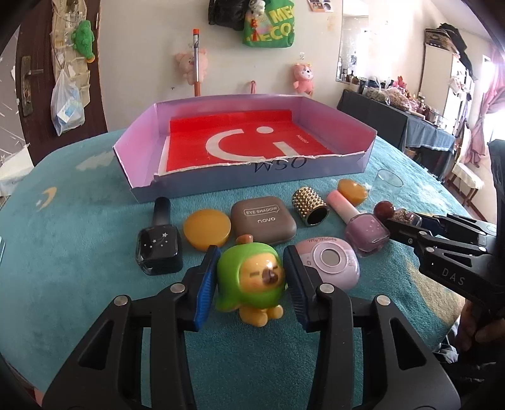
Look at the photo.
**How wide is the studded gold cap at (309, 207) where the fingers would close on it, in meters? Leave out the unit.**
0.025

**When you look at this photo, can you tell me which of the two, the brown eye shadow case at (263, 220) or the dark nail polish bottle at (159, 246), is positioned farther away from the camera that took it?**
brown eye shadow case

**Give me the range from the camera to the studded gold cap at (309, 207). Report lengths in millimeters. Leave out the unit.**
161

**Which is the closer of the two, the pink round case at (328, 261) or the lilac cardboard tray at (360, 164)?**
pink round case

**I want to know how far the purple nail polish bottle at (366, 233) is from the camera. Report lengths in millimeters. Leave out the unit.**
142

